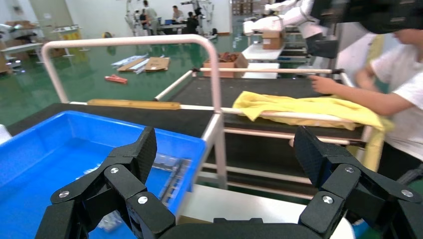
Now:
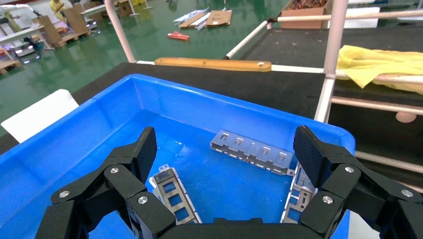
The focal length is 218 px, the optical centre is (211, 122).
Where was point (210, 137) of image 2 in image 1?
hidden
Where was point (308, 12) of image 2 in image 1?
[222, 65]
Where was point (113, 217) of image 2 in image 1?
hidden
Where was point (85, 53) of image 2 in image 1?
[3, 92]
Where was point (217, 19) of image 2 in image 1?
[155, 64]
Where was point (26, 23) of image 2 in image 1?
out of view
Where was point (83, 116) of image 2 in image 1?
[21, 142]
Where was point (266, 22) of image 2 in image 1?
[191, 71]
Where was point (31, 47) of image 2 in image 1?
out of view
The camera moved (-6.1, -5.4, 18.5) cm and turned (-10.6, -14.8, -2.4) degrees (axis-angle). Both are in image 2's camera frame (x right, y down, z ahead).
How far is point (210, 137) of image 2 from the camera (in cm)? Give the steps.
In image 1: hidden, so can't triangulate
Depth by eye ≈ 35.6 cm
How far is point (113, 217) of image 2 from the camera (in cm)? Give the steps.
In image 1: hidden, so can't triangulate
Depth by eye ≈ 26.5 cm
